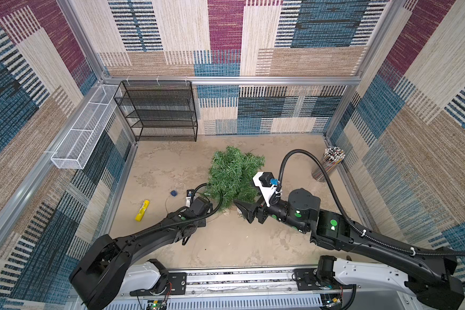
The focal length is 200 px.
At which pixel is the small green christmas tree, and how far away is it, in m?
(232, 170), 0.641 m
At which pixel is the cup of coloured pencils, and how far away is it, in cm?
(331, 157), 89.7 cm
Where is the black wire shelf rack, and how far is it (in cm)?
(154, 110), 113.1 cm
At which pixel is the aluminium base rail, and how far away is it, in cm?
(201, 290), 73.9 cm
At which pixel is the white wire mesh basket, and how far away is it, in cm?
(73, 153), 70.9 cm
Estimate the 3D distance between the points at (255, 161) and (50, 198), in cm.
69.5
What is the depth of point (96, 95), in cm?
88.1
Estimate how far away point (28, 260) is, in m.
0.589
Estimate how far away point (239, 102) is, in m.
1.103
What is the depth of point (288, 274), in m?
0.794
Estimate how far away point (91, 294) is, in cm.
40.8
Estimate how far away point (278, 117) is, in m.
1.183
